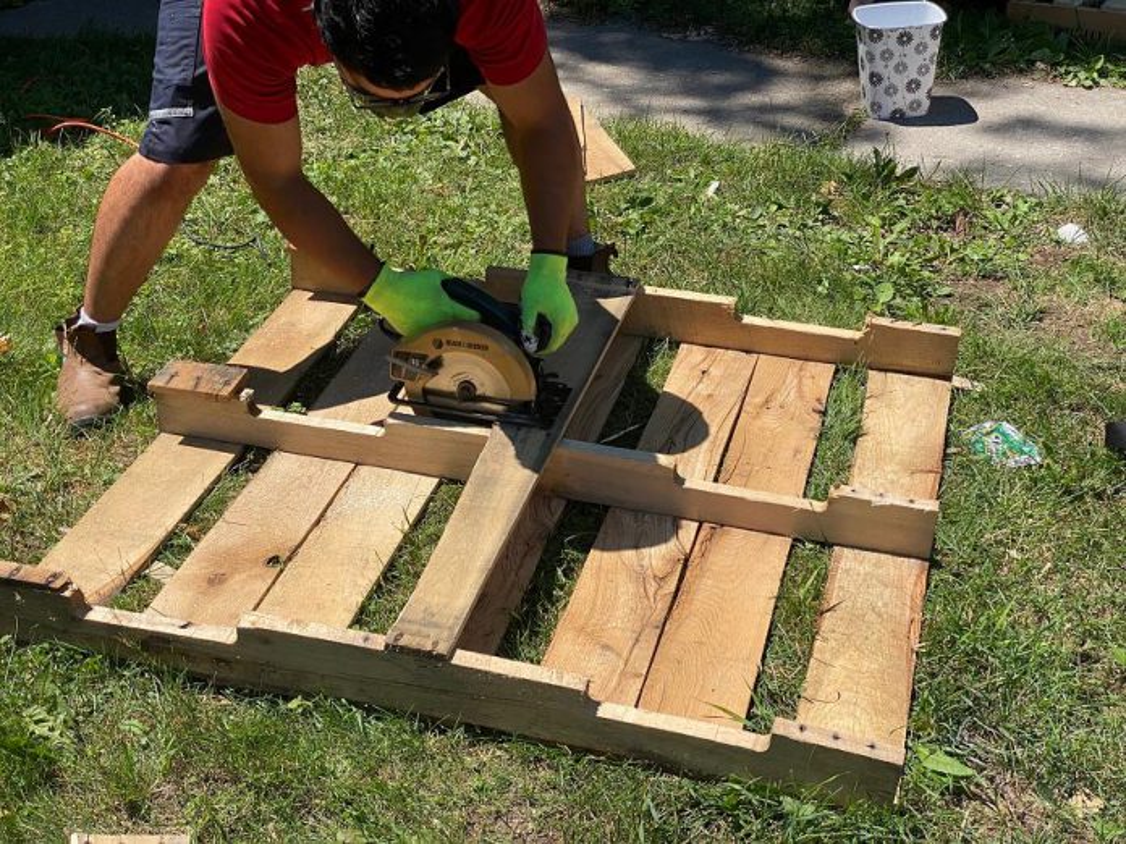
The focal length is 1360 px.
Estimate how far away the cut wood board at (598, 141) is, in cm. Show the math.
Opposite edges: (574, 96), (593, 183)
Actual size ≈ 33.8 cm
Size in the image = √((593 − 574)² + (183 − 96)²) = 89 px
Depth = focal length × actual size / size in the image = 1360 × 33.8 / 89 = 516.5 cm
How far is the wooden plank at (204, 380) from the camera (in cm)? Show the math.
Opposite edges: (151, 379), (245, 382)
Actual size ≈ 25.1 cm
Size in the image = √((245 − 151)² + (382 − 379)²) = 94 px
Depth = focal length × actual size / size in the image = 1360 × 25.1 / 94 = 363.1 cm
